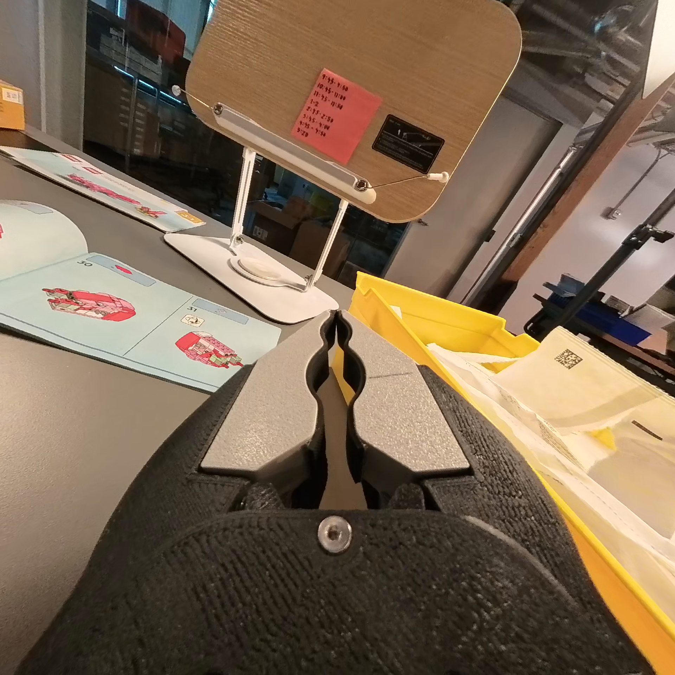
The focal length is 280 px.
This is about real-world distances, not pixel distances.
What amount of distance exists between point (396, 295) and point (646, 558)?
0.733 ft

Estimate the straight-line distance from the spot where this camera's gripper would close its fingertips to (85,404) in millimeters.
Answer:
149

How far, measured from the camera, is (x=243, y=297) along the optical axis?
13.01 inches

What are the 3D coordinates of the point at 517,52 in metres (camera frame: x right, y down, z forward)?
(0.183, -0.290, 0.288)

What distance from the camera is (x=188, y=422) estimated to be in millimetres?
76

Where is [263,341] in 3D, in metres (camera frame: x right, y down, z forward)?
(-0.073, 0.004, 0.281)

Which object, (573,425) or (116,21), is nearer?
(573,425)

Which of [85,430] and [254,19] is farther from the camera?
[254,19]

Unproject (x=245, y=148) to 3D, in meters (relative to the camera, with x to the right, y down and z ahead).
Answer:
(-0.117, -0.241, 0.360)

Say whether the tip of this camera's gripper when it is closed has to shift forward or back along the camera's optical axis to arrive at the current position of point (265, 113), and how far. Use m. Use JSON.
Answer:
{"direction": "forward", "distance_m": 0.181}

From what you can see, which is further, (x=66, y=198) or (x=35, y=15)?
(x=35, y=15)

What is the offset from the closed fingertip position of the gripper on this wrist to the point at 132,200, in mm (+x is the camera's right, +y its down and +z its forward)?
(-310, -193, 275)

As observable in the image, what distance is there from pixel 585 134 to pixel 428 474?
471.7 cm

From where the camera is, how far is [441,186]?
12.23 inches

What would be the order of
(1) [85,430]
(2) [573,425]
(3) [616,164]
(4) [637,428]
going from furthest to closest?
(3) [616,164]
(2) [573,425]
(4) [637,428]
(1) [85,430]

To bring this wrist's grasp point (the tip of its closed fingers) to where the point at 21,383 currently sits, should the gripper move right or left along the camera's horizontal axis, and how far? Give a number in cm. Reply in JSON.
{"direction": "left", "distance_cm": 16.9}

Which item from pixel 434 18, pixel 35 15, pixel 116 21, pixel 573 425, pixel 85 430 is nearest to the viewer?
pixel 85 430

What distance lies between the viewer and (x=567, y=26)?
228.9cm

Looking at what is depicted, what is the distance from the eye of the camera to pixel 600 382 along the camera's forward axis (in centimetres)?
18.0

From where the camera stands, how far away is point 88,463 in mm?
136

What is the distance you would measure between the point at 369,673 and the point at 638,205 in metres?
5.68

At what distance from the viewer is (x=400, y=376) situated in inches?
3.59

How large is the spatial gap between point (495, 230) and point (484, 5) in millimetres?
3988

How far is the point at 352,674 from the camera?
3.7 cm

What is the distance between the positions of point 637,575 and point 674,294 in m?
6.15

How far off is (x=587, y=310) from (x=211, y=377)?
2.25m

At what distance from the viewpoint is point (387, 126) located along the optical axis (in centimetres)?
31.6
